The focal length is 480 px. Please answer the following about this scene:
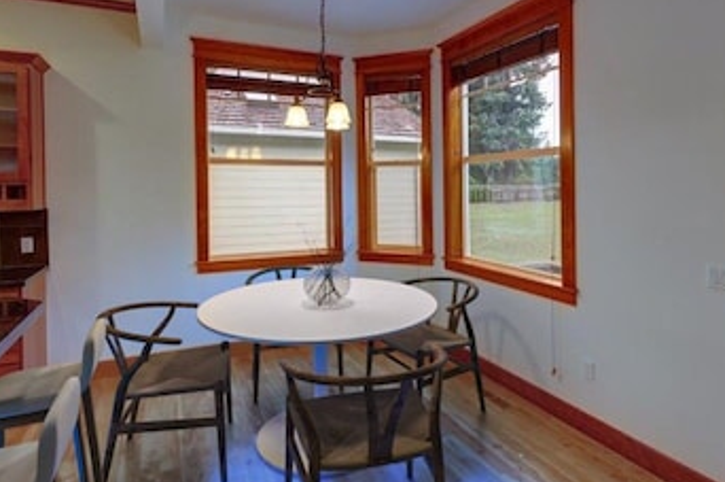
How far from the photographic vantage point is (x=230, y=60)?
368 centimetres

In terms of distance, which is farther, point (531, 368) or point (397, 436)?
point (531, 368)

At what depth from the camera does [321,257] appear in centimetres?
415

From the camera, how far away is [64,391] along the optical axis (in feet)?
3.90

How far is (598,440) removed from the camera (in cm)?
269

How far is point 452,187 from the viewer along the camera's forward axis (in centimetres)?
382

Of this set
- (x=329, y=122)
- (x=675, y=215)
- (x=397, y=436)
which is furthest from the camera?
(x=329, y=122)

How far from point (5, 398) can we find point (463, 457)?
2.02 meters

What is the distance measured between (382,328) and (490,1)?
2.45m

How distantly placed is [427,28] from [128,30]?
2330 millimetres

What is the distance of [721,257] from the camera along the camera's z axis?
6.80ft

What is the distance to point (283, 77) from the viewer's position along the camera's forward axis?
12.9 feet

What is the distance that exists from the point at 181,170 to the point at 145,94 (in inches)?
24.3

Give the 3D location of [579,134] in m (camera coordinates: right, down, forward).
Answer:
(1.22, -0.61, 2.70)

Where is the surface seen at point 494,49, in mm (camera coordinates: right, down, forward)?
(926, -1351, 3280)

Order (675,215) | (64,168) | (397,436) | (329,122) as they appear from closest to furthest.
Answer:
1. (397,436)
2. (675,215)
3. (329,122)
4. (64,168)

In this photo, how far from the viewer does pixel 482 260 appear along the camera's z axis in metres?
3.69

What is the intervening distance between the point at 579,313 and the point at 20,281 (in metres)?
3.23

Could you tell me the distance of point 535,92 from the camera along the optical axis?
3110 millimetres

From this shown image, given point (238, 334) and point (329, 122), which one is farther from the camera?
point (329, 122)

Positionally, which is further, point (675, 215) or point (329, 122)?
point (329, 122)

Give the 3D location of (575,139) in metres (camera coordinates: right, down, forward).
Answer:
(1.21, -0.60, 2.73)

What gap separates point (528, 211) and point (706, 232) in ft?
3.97
